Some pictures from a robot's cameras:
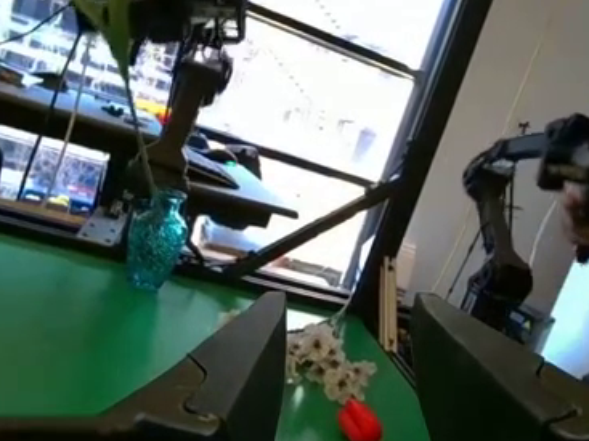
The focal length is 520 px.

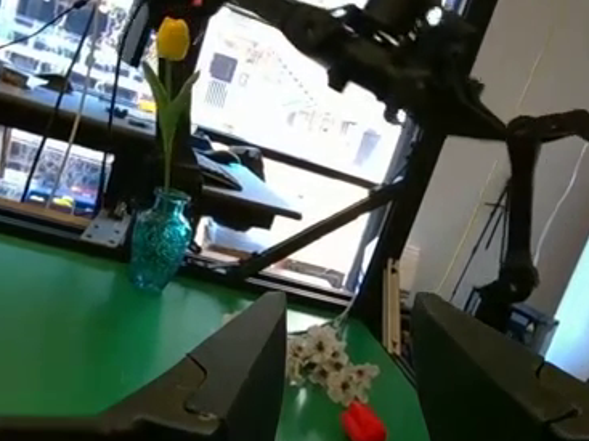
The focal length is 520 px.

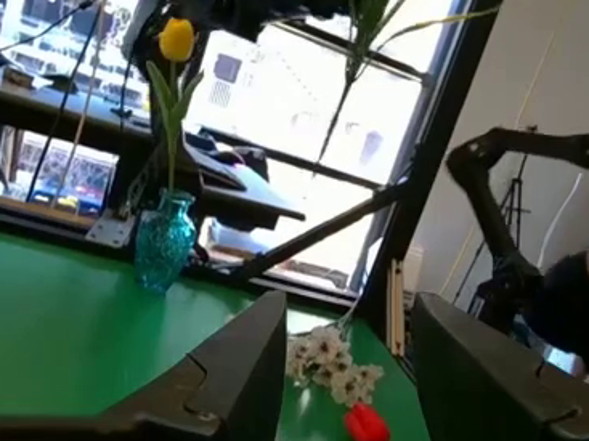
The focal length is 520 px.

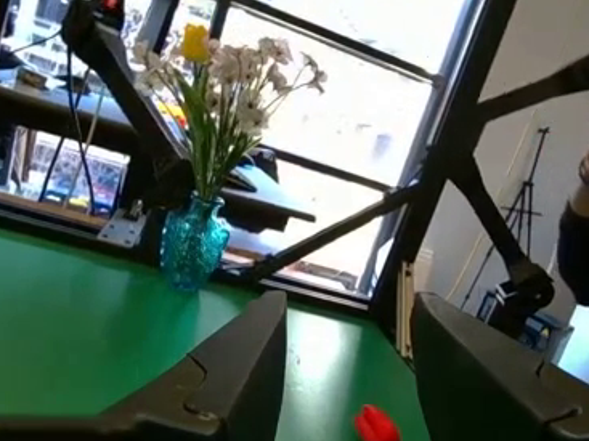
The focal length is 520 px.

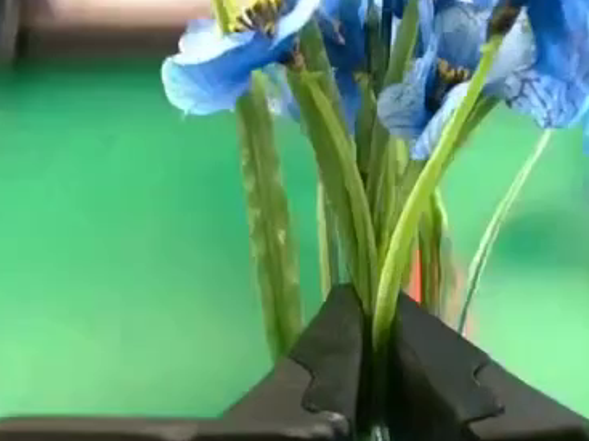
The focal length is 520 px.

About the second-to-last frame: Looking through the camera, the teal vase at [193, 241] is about 0.7 m away.
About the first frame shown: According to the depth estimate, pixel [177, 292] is 0.7 m from the camera.
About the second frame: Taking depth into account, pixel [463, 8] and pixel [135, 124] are 0.7 m apart.
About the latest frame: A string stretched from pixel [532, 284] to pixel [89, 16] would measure 0.2 m.
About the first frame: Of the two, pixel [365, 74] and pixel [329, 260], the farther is pixel [365, 74].
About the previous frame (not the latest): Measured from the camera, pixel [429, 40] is 3.5 m away.
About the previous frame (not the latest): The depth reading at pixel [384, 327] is 0.9 m.
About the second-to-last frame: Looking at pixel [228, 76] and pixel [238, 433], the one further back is pixel [228, 76].
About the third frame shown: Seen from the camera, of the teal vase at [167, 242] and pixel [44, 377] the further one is the teal vase at [167, 242].
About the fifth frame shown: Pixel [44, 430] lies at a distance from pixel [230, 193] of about 0.2 m.
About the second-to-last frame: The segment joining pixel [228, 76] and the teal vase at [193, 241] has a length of 0.2 m.
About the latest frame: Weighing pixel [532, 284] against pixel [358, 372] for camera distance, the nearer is pixel [358, 372].
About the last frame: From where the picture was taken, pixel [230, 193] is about 0.2 m away.
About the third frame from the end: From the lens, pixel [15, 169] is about 1.1 m away.
